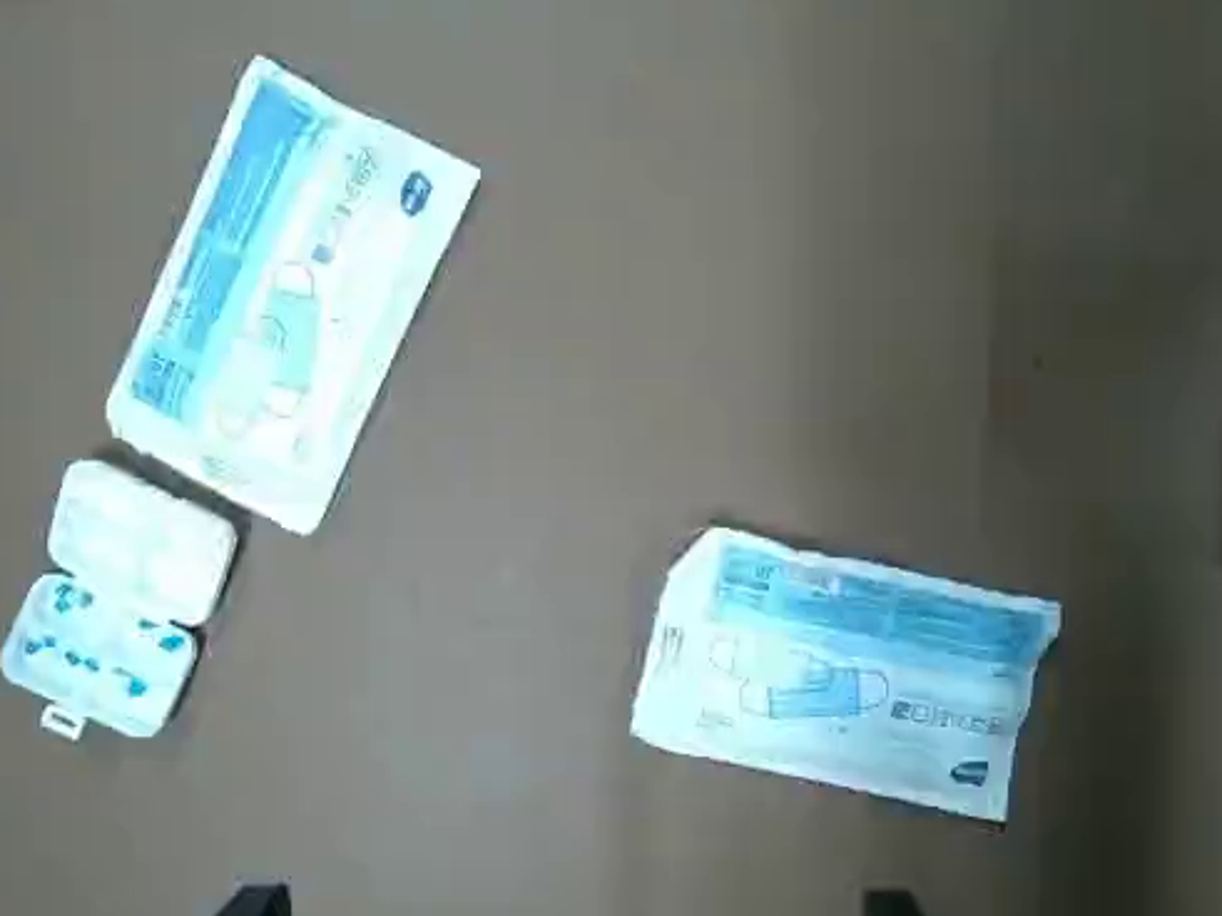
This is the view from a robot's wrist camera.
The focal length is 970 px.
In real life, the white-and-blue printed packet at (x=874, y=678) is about 241 millimetres long.
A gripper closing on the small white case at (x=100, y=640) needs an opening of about 108 millimetres.
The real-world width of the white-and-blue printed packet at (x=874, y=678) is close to 140 millimetres.
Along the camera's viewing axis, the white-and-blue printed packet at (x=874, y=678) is 599 millimetres out.
